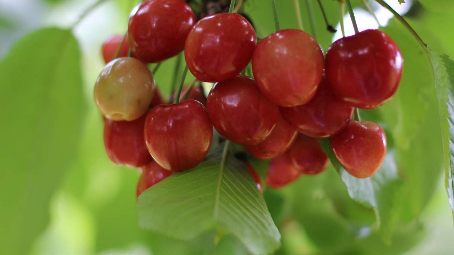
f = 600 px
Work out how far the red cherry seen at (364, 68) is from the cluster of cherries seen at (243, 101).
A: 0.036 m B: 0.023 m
A: 0.036 m
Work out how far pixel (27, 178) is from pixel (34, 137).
0.018 m
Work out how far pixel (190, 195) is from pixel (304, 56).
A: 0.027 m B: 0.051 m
B: 0.051 m
